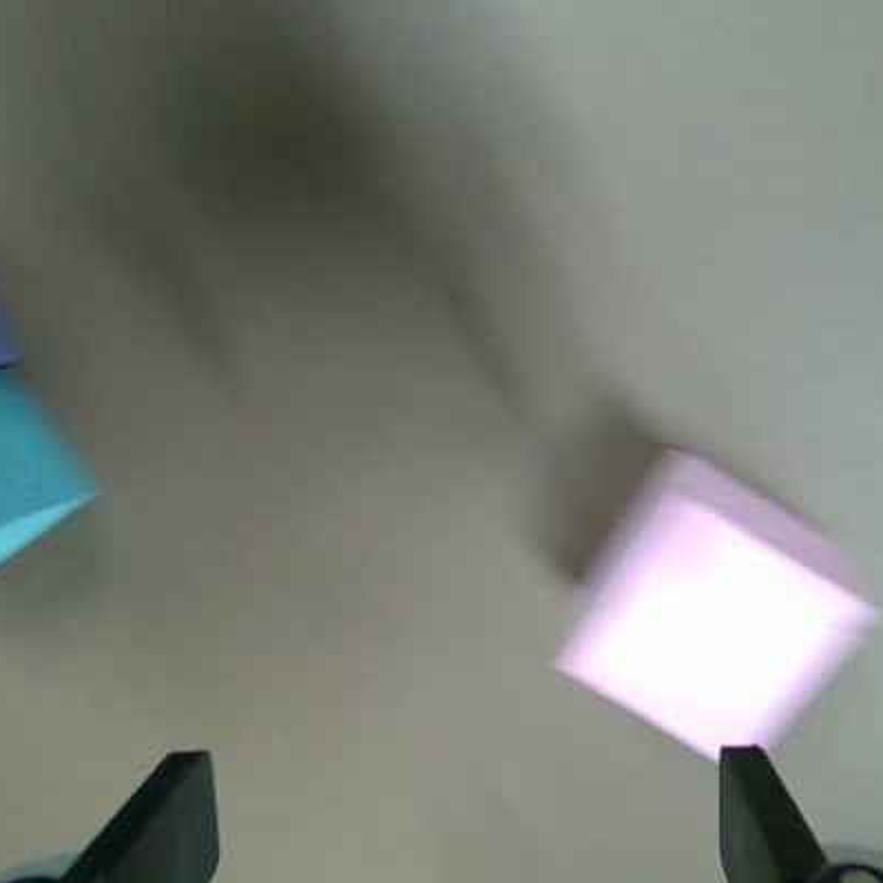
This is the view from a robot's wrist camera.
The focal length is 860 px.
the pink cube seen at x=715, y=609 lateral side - right
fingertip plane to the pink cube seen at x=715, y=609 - 6.8 cm
